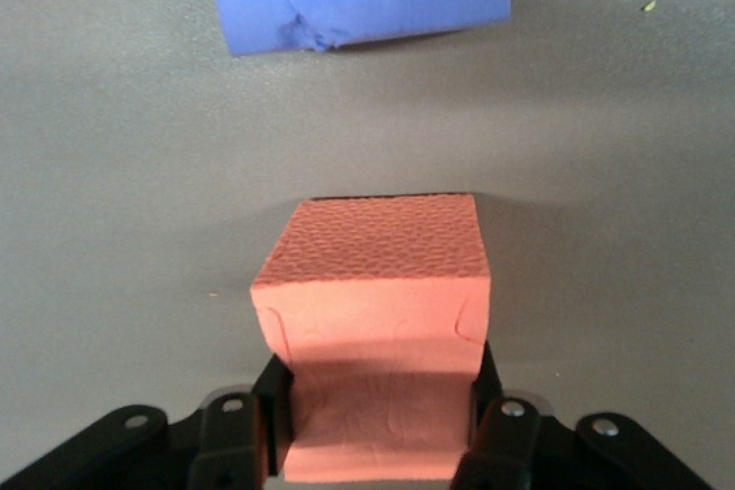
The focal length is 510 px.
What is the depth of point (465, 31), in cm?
16.2
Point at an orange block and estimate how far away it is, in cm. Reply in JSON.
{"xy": [370, 289], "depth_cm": 12.2}
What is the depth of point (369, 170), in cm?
17.7
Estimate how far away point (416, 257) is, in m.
0.13
